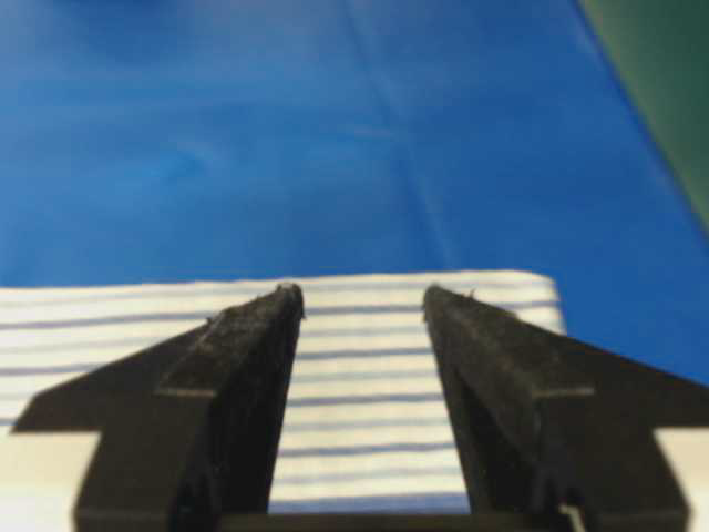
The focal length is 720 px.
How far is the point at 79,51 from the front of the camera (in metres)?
0.509

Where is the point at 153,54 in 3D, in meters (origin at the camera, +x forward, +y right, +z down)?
(0.513, -0.140, -0.158)

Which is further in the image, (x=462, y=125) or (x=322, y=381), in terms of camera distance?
(x=462, y=125)

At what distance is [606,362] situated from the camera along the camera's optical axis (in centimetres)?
9.7

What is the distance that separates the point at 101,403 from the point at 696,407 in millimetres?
69

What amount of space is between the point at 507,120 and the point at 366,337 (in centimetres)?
20.7

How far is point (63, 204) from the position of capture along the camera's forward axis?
1.421 ft

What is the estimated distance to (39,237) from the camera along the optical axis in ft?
1.371

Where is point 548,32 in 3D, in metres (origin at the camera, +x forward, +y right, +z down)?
(0.568, 0.157, -0.192)

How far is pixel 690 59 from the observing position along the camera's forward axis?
0.564 metres

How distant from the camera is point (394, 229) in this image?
443mm

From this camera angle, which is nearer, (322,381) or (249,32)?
(322,381)

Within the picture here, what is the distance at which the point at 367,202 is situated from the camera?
0.453 meters

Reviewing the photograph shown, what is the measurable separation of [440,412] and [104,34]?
0.364 meters

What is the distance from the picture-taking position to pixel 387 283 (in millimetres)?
418

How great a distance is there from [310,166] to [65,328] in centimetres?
18.0

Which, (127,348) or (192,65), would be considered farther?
(192,65)

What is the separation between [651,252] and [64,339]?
1.146ft

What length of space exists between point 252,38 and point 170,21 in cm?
6.3

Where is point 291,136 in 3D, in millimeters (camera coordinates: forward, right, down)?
(479, -39, -93)

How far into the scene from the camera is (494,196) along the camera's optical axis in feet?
1.524
